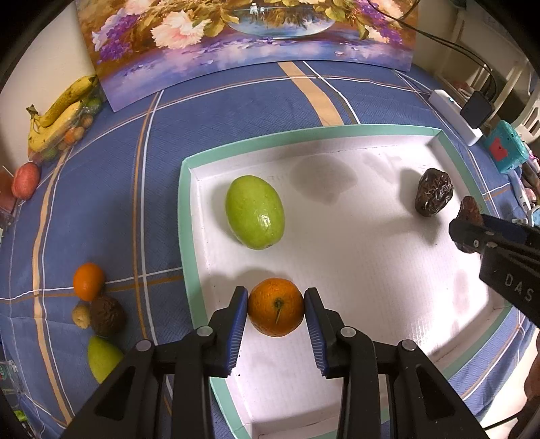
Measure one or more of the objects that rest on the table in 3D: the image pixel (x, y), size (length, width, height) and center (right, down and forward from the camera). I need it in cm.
- green pear: [254, 212]; [4.5, 3.4, 3.6]; [-0.9, -0.1, 14.1] cm

